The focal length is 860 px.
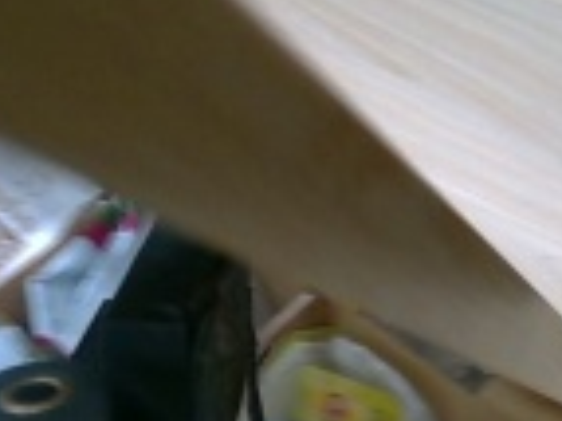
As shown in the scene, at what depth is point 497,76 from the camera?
0.404m

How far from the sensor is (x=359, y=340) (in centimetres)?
23.1

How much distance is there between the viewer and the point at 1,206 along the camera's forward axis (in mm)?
283

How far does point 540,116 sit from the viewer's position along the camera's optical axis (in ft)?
1.253

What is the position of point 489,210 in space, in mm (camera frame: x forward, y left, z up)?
(348, -86, 0)

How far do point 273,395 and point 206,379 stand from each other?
167 mm

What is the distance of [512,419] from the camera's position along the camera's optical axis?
0.675 feet

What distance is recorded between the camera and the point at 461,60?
0.414m

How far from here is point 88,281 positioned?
247 mm

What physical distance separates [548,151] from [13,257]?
0.227 m

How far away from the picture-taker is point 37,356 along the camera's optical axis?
22.4 centimetres

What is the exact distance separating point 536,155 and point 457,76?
0.207 ft

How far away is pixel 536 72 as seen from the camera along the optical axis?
40.3 cm

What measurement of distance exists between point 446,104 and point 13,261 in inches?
8.41

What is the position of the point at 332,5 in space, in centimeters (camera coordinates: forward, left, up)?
(45.3, -2.8, 10.9)

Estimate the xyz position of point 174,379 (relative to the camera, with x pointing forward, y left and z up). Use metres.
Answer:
(0.072, 0.009, -0.014)
